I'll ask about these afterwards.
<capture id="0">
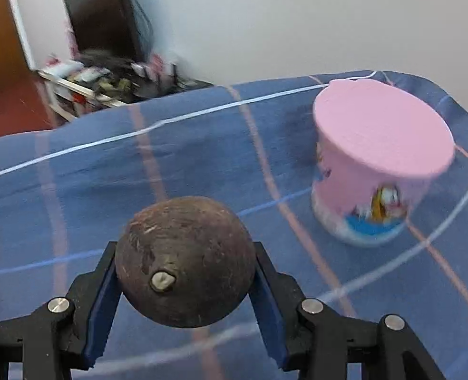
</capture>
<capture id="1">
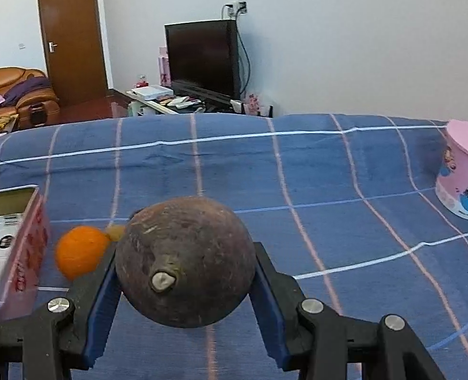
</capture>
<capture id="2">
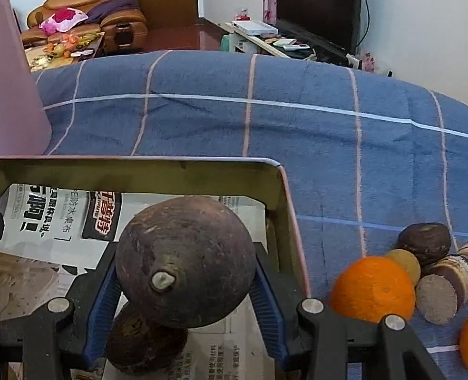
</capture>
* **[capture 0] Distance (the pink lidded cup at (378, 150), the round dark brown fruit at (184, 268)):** 129 mm.
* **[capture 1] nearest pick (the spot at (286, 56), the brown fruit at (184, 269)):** The brown fruit at (184, 269).
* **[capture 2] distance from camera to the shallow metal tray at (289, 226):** 134 mm.
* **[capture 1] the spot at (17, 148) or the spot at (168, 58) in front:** The spot at (17, 148).
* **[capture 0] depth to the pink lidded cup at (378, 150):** 153 mm.
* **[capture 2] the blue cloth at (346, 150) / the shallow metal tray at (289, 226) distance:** 112 mm.
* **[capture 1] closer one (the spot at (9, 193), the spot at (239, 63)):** The spot at (9, 193).
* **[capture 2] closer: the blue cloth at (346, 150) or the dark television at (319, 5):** The blue cloth.
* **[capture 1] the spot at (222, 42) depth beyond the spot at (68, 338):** 1382 mm.
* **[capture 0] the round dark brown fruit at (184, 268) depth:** 81 mm.
